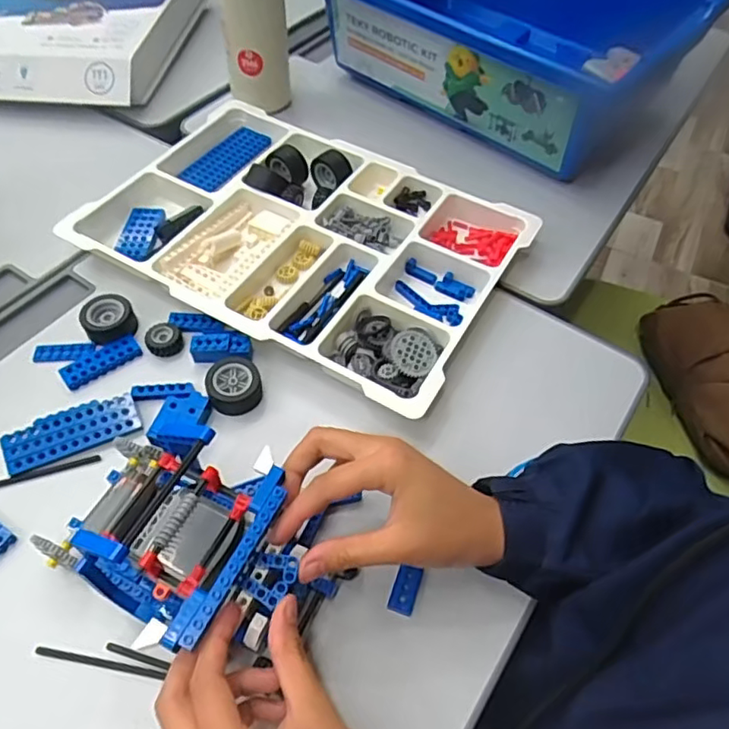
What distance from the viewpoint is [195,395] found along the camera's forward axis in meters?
0.46

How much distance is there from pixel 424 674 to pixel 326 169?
0.46 m

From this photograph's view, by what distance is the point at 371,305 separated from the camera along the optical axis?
51.3 centimetres

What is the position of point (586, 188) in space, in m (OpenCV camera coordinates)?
(0.245, -0.194, 0.649)

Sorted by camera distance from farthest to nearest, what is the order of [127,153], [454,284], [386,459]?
1. [127,153]
2. [454,284]
3. [386,459]

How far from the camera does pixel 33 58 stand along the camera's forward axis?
673mm

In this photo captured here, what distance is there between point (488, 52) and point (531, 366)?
0.32m

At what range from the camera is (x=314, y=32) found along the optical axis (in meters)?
0.79

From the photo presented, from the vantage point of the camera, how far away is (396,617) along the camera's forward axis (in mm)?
384

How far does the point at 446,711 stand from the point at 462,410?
0.21 meters

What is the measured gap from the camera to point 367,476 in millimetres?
338

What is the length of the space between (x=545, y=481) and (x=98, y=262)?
1.420 feet

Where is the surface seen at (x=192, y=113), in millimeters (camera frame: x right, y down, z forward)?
(-204, -297, 696)

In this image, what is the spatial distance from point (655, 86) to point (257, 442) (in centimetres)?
63.1

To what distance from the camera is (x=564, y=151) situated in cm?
62.6

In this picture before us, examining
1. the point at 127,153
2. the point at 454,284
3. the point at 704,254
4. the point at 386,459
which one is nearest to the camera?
the point at 386,459

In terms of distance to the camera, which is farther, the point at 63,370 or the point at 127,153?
the point at 127,153

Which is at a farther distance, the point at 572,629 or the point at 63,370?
the point at 63,370

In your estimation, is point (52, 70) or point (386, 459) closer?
point (386, 459)

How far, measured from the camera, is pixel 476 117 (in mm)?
652

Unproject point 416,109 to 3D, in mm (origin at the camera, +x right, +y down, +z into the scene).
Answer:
(63, -307, 707)

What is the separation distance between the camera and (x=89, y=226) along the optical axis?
0.55 metres

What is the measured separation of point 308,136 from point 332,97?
0.18 m
